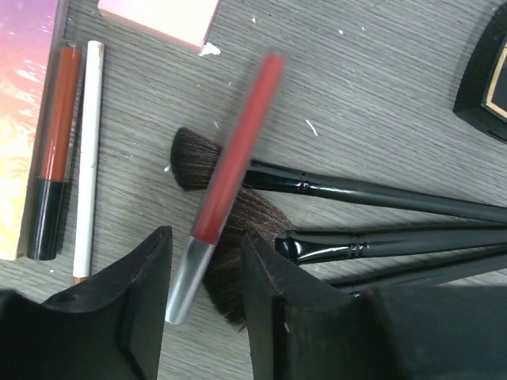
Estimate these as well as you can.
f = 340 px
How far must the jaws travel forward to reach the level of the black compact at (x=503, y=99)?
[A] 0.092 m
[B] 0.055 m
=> B
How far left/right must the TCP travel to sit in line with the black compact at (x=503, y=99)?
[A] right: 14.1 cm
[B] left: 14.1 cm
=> A
